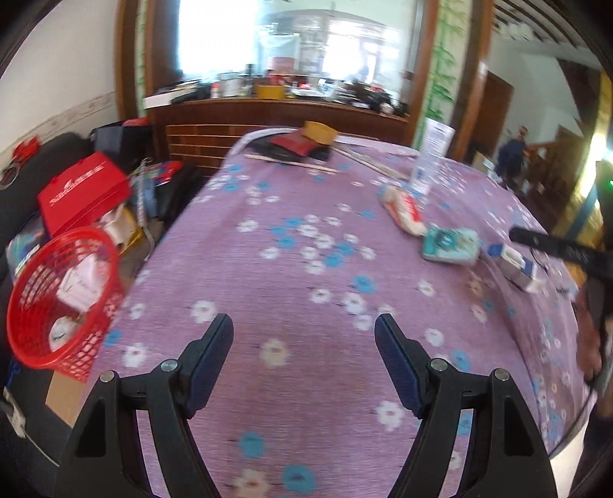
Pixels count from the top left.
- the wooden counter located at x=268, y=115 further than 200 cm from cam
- no
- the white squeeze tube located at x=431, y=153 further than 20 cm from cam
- yes
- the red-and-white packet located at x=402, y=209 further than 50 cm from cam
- no
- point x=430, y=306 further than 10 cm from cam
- yes
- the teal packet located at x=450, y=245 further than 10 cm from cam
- yes
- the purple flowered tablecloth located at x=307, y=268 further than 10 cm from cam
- yes
